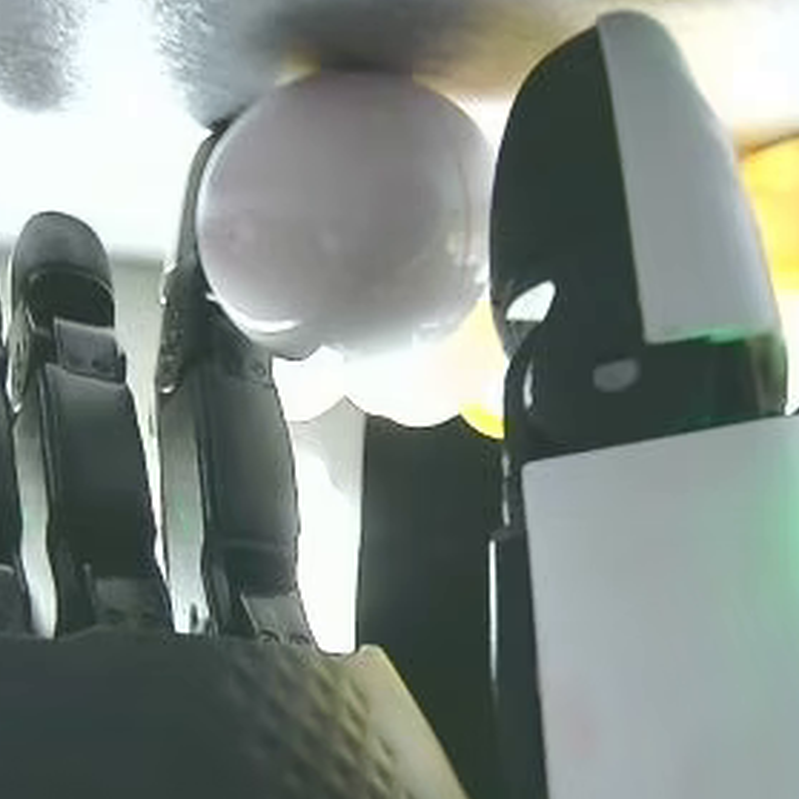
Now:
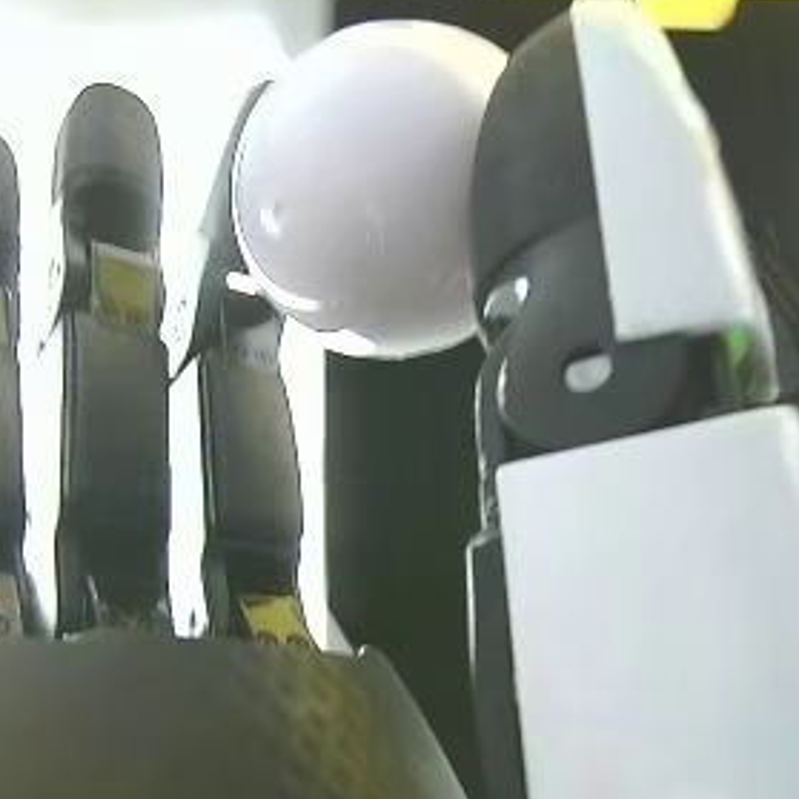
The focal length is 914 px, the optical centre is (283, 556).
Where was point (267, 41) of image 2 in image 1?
[324, 461]
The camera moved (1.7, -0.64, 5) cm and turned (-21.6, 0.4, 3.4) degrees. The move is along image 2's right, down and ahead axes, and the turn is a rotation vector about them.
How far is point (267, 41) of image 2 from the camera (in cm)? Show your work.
Match in image 1: (324, 461)
Lens distortion: too large to triangulate
Depth ≈ 39.3 cm
